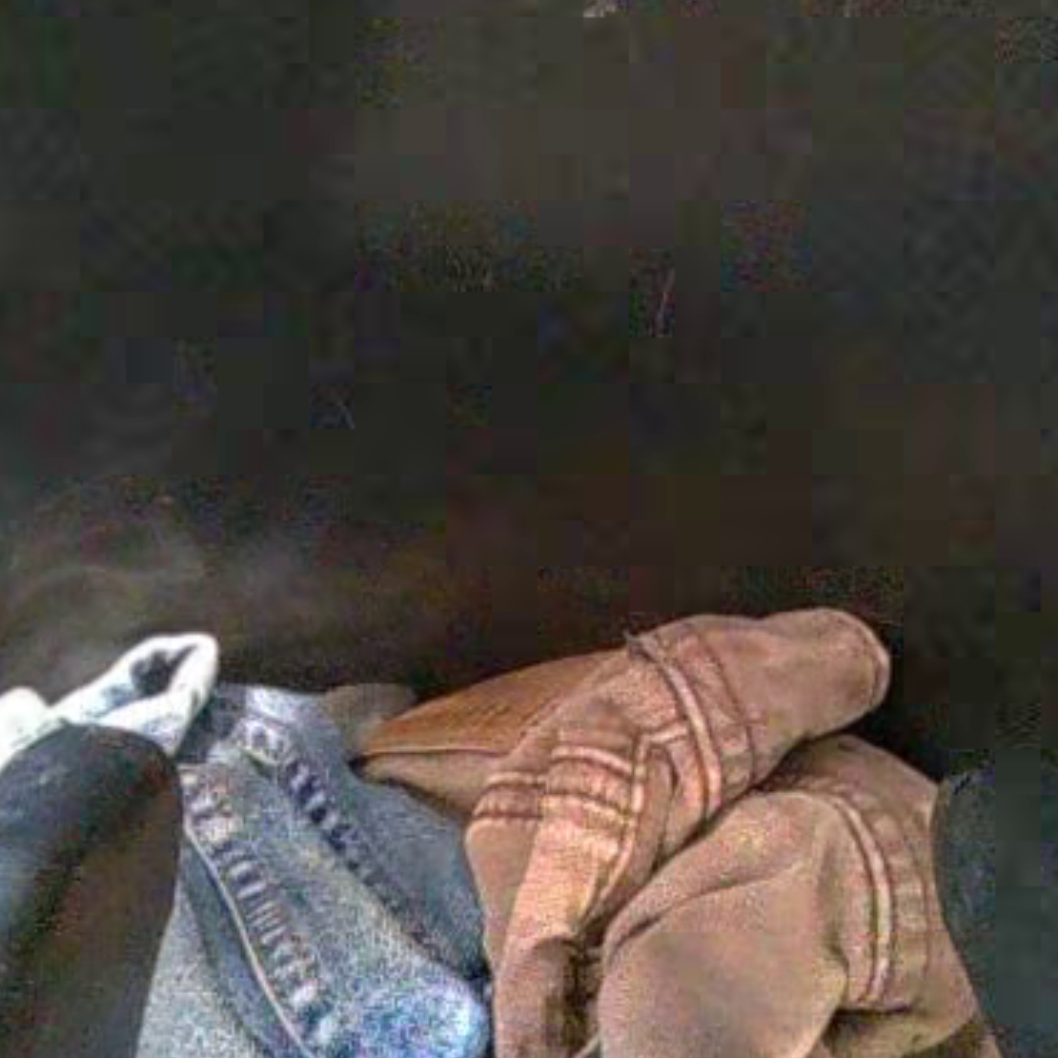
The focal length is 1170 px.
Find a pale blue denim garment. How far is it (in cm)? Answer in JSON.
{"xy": [335, 899], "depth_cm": 20.2}
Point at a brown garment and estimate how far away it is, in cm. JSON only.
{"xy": [747, 1056], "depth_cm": 15.7}
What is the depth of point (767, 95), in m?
0.125
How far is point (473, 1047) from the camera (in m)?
0.165
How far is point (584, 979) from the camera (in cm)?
17.1
